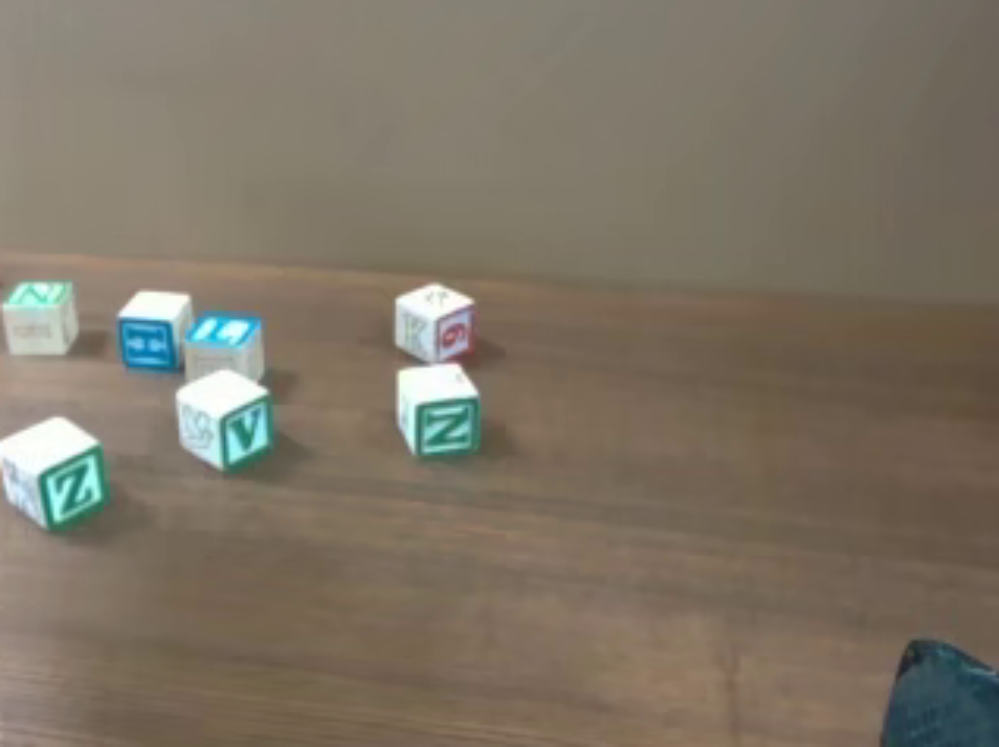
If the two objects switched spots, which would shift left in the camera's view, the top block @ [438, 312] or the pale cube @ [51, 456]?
the top block
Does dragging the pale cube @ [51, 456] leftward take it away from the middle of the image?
yes
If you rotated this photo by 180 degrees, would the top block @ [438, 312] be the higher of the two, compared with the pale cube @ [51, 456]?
no
